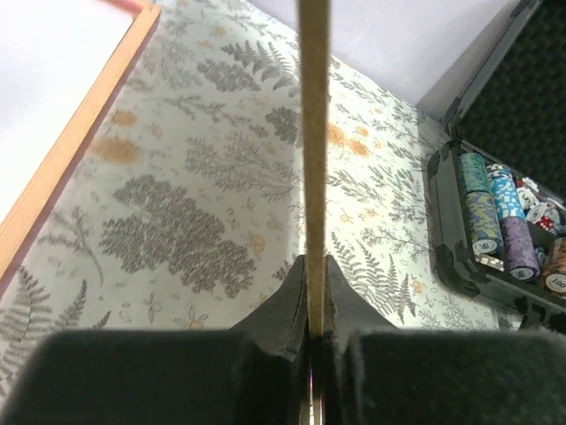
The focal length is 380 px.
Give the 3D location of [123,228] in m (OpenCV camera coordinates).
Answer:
(-0.120, 0.013, 0.302)

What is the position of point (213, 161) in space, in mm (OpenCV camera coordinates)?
(-65, -49, 375)

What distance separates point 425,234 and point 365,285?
0.132 m

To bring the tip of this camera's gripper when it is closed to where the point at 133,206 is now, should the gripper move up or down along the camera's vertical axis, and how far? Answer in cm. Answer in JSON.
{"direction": "up", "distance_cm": 2.5}

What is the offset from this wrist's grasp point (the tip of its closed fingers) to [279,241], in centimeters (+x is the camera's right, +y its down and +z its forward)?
(-1.5, 0.7, 20.8)

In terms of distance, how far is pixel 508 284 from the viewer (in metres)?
0.384

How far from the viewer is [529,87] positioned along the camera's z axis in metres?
0.475

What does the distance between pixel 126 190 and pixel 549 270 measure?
44.4cm

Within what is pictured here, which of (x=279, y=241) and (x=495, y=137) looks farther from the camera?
(x=495, y=137)

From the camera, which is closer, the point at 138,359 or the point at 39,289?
the point at 138,359

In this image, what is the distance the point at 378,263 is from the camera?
1.295 feet

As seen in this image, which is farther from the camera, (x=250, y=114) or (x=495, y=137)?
(x=495, y=137)

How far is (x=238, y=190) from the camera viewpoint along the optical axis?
1.211 feet

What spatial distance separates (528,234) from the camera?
1.385ft

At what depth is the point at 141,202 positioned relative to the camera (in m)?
0.320

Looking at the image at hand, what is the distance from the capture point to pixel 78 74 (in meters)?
0.364

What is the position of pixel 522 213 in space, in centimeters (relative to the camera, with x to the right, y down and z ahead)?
(29.5, 0.2, 44.5)

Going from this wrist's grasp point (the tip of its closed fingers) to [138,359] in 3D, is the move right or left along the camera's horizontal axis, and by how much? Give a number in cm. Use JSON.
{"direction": "left", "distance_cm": 2.6}

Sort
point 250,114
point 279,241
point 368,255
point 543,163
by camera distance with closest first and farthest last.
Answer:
point 279,241, point 368,255, point 250,114, point 543,163

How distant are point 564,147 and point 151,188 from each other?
0.556 m

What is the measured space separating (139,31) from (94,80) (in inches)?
3.12

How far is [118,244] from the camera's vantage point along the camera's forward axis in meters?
0.294

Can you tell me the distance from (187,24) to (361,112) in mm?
250

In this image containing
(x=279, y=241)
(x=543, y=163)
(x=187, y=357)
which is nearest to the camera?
(x=187, y=357)

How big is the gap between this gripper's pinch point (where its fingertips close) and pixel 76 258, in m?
0.202

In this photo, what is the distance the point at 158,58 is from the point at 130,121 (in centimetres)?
10.1

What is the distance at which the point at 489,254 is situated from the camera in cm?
40.9
